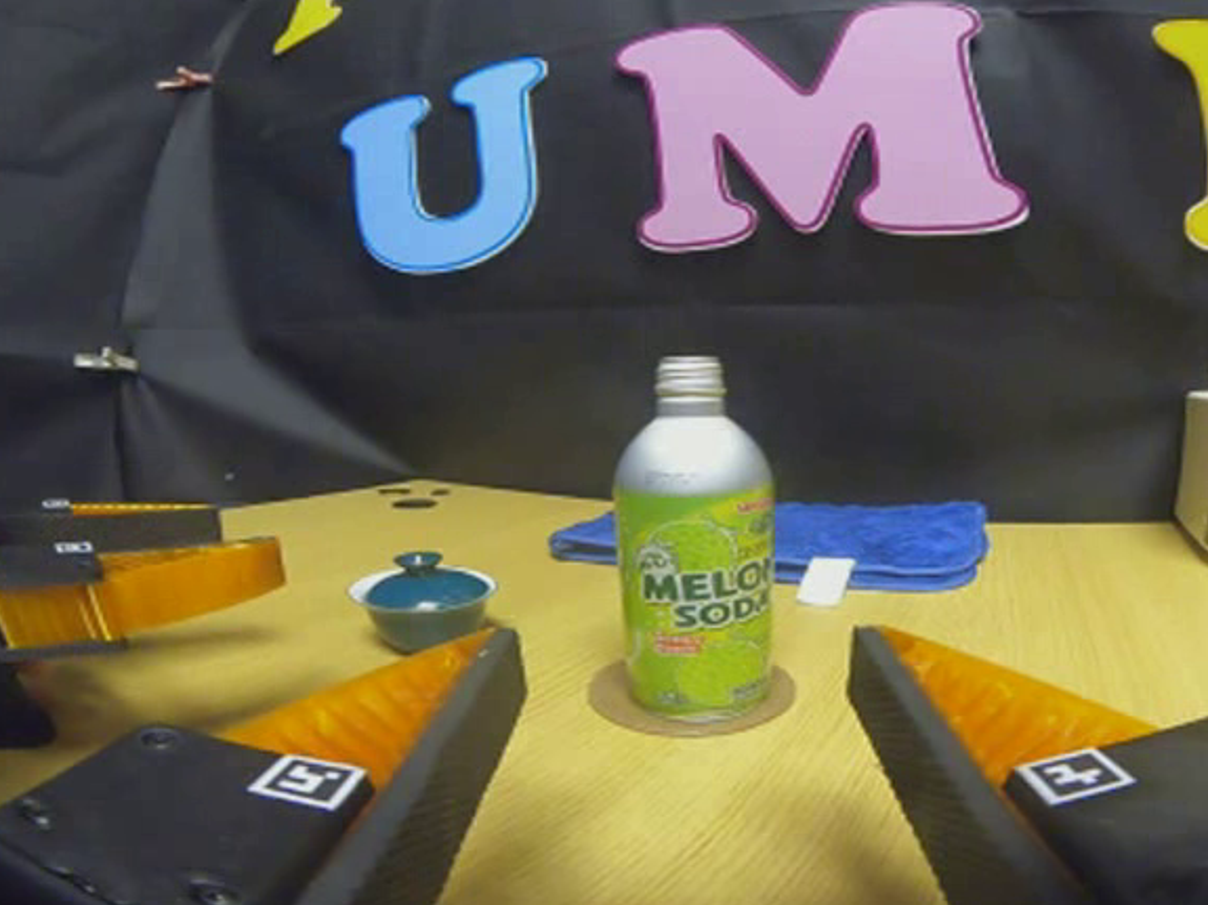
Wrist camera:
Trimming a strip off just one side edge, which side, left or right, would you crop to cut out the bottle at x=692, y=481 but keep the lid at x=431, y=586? Right.
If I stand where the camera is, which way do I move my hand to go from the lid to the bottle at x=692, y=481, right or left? Right.
